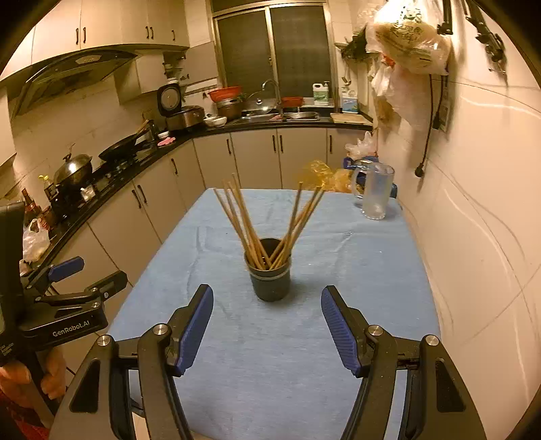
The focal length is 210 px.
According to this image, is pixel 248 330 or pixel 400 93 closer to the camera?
pixel 248 330

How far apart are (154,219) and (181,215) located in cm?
32.0

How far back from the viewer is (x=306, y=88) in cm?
159.7

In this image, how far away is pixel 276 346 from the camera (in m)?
0.317

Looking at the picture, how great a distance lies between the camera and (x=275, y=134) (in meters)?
1.403

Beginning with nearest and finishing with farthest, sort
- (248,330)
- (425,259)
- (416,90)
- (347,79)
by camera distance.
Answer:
(248,330), (416,90), (425,259), (347,79)

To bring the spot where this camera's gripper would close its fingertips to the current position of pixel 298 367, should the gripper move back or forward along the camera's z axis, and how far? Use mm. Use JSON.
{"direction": "forward", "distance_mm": 154}

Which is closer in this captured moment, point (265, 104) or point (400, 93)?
point (400, 93)

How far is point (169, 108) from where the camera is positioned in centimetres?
142.0

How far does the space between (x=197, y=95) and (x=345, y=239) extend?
207.1cm

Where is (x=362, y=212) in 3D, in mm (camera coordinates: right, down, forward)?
(286, -63, 572)

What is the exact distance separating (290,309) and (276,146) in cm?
135.4

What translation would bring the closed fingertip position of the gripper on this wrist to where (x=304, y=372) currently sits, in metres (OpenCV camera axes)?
(0.059, 0.186, 0.146)

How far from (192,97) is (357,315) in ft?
7.624

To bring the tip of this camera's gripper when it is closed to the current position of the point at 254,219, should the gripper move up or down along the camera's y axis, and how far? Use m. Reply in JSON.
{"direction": "up", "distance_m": 0.075}

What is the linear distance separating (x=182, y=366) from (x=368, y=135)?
1.339 m

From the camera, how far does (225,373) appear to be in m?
0.282

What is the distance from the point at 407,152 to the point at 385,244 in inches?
21.19

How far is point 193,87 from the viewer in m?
1.650

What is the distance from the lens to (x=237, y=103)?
1.594 m

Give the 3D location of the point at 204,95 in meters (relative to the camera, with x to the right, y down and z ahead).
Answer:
(-0.634, -1.395, 1.692)

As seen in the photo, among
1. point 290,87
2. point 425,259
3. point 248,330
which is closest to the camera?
point 248,330

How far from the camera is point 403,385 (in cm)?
21.6

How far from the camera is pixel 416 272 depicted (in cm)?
38.7

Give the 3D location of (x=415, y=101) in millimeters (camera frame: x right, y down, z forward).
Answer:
(482, -427, 438)

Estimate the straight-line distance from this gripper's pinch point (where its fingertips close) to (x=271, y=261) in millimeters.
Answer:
240

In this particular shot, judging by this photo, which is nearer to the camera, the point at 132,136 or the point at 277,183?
the point at 132,136
